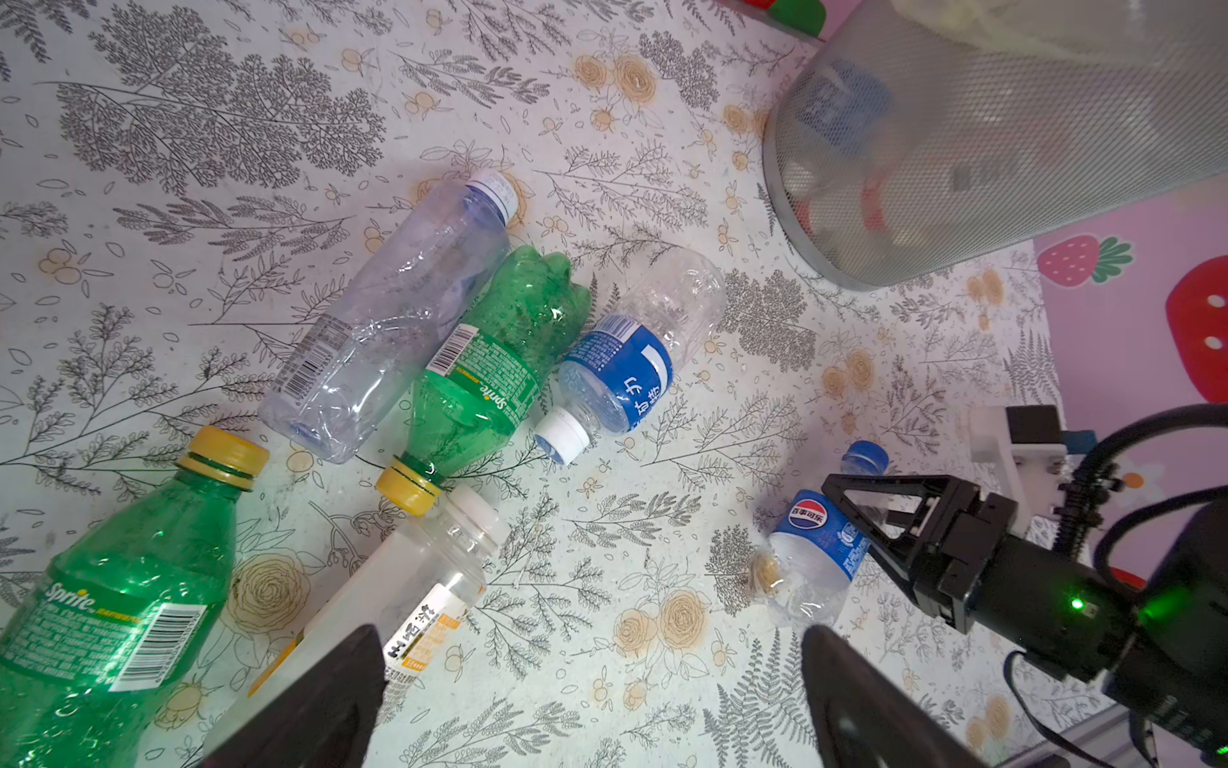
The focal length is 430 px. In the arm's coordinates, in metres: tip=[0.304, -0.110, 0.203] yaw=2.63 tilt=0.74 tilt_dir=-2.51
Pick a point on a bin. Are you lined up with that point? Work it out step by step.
Bin: at (996, 133)
Going straight down, the gripper lands at: (489, 558)
Offset right in the picture ~ 0.298 m
Offset up in the picture ~ 0.246 m
Picture right, in the arm's axes = (cos(yaw), sin(yaw)) = (cos(2.63), sin(2.63)) = (-0.872, 0.490)
Picture up, in the arm's axes = (-sin(yaw), cos(yaw)) = (-0.490, -0.872)
Move = offset right * picture right + offset up * picture up = 0.298 * (-0.872, 0.490) + 0.246 * (-0.490, -0.872) = (-0.380, -0.068) m
Goal = tip + move = (0.304, -0.110) + (-0.380, -0.068) = (-0.076, -0.178) m
Distance to move = sqrt((-0.380)**2 + (-0.068)**2) = 0.386 m
Lined up (within 0.02 m)? 0.386 >= 0.02, so no
